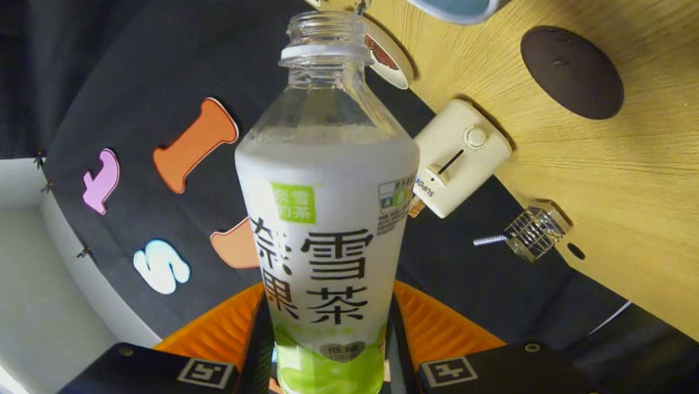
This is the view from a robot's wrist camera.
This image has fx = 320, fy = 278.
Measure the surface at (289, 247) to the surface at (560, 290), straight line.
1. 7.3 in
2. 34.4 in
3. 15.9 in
2

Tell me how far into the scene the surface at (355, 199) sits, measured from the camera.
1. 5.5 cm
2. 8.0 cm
2

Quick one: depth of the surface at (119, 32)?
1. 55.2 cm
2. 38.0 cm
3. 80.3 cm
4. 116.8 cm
3

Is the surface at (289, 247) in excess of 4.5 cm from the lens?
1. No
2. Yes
2

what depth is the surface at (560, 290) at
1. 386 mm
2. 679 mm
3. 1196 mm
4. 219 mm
2

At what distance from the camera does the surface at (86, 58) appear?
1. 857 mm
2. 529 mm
1

